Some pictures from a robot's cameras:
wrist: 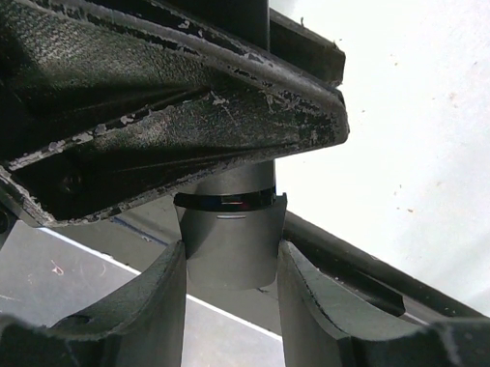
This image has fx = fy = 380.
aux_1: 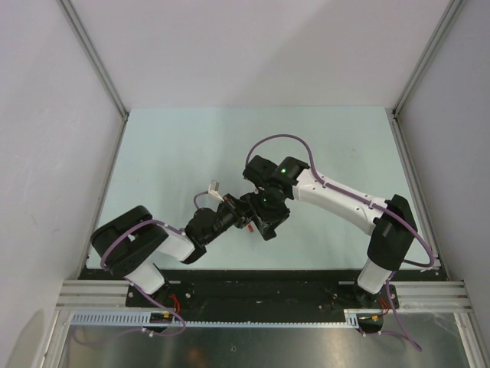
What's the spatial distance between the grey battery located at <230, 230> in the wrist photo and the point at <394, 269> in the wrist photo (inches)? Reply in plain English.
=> About 9.6 inches.
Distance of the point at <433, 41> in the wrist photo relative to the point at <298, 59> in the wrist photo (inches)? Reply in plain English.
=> roughly 5.7 inches
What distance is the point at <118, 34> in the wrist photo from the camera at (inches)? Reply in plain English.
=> Estimated at 2.8 inches.
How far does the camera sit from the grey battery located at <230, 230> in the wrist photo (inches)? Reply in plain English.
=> 5.3 inches from the camera.
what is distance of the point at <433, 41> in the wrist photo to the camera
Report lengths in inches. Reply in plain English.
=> 8.2 inches or so.
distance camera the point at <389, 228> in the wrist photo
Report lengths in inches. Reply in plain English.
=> 11.7 inches from the camera.
